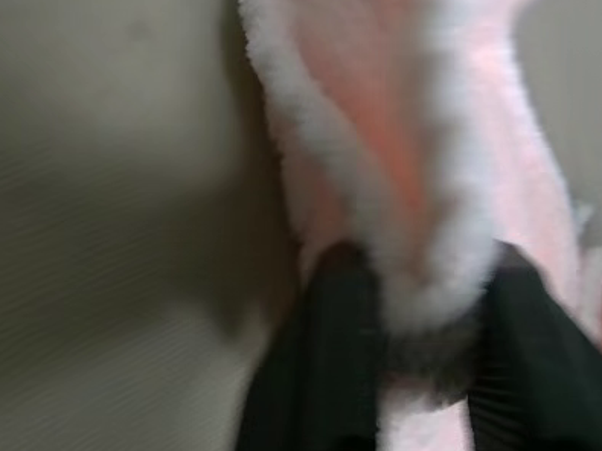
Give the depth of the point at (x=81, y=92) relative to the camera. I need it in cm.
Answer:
About 7.5 cm
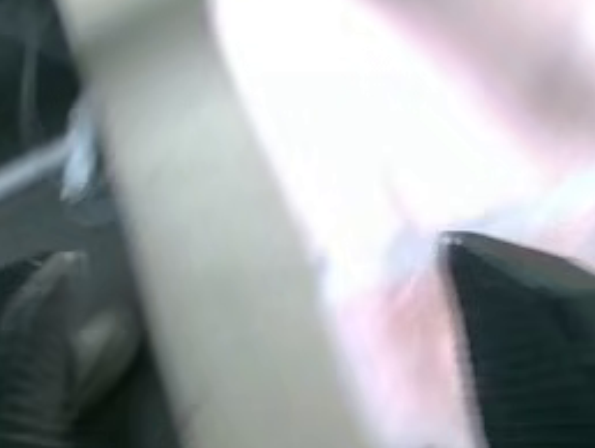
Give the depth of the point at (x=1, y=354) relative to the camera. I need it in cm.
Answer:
About 7.4 cm
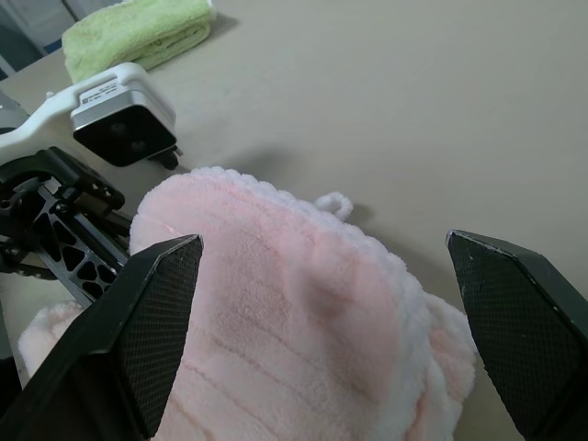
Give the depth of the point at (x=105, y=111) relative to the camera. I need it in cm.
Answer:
About 17.0 cm
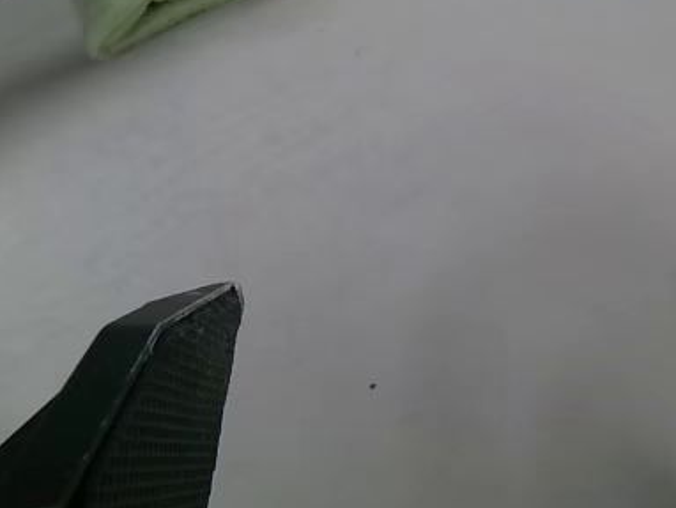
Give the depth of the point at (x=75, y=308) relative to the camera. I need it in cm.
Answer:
About 25.6 cm
